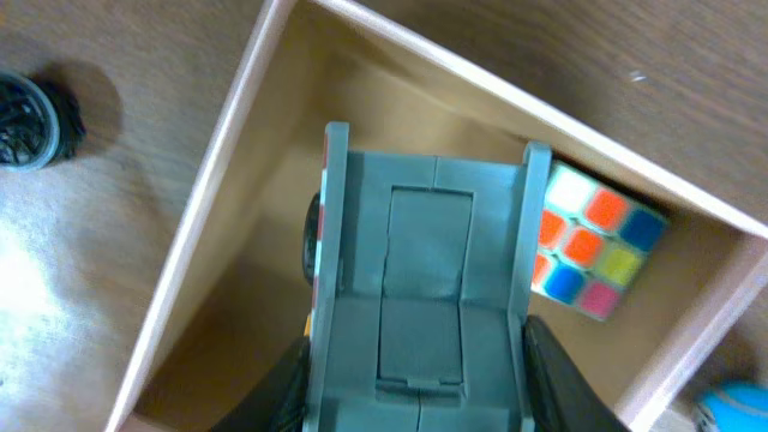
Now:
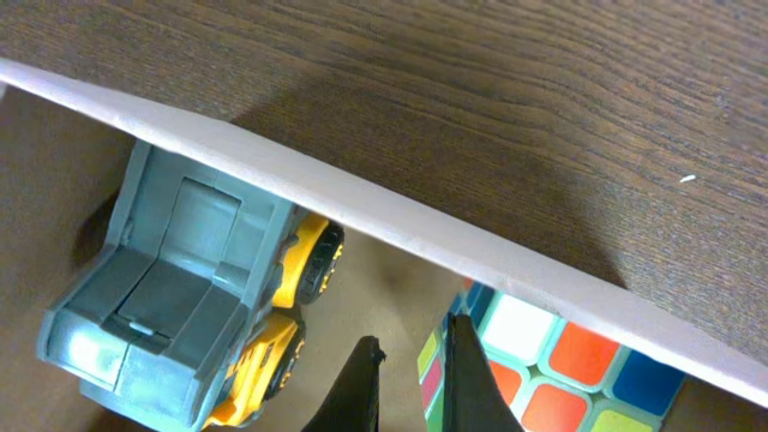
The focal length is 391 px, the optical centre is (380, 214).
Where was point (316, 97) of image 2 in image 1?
out of view
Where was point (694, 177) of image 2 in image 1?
[644, 77]
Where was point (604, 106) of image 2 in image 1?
[588, 17]
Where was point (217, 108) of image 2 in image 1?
out of view
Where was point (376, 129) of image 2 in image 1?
[420, 19]
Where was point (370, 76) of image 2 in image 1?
out of view
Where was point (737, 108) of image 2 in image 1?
[678, 27]
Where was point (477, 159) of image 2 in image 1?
[492, 50]
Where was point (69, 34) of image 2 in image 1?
out of view
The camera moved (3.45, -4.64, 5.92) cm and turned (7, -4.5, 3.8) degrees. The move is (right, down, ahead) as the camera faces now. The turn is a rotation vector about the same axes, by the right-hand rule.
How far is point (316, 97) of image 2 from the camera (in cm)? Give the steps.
In image 1: out of view, so can't triangulate
Depth ~ 16.4 cm
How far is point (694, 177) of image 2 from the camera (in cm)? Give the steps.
In image 1: (644, 77)
Lens distortion: small
Without the rotation = (644, 77) rotated by (-7, 4.5, -3.8) degrees = (671, 104)
Disparity in y = 104 - 177 = -73 px
Pixels from centre = 104 - 214 = -110 px
Depth = (focal length * move down - pixels from centre * move ahead) / disparity = (391 * (-4.64) - (-110) * 5.92) / (-73) = (-1814.24 - (-651.2)) / (-73) = -1163.04 / (-73) = 15.9 cm
